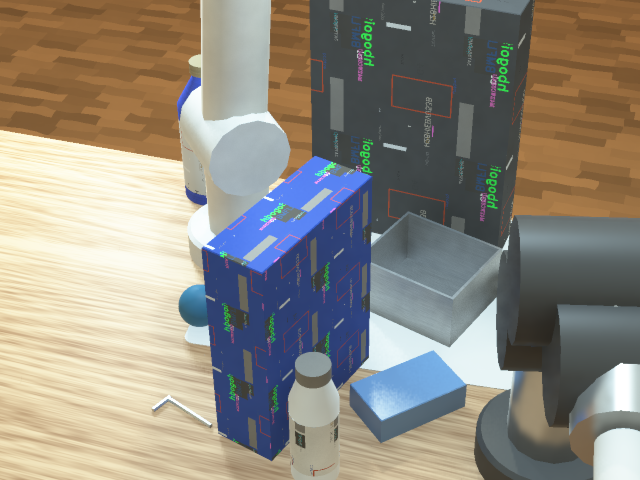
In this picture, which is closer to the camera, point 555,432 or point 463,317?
point 555,432

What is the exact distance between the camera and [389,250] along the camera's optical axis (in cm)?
123.0

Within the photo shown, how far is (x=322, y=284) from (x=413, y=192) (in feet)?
0.921

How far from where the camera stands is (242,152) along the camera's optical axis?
1.163 meters

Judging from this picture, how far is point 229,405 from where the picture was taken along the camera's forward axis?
103.8 cm

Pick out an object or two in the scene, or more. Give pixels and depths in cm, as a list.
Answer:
- ball (194, 306): 116.3 cm
- box (288, 297): 96.7 cm

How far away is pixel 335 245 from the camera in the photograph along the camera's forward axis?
1.007m

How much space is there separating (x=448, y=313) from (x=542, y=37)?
2349mm

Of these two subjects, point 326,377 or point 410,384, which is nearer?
point 326,377

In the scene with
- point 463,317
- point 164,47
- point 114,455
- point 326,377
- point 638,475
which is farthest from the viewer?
point 164,47

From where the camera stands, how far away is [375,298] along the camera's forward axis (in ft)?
3.909

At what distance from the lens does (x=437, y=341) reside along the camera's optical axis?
3.832 feet

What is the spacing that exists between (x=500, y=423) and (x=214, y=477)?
0.837ft

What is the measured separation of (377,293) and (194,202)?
28.9 centimetres

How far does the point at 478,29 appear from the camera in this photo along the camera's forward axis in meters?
1.118

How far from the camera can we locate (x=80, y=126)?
9.796 feet

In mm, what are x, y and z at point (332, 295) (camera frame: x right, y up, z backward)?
(11, -49, -1035)

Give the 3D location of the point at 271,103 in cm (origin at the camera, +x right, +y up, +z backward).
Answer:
(-12.6, 35.5, -306.6)
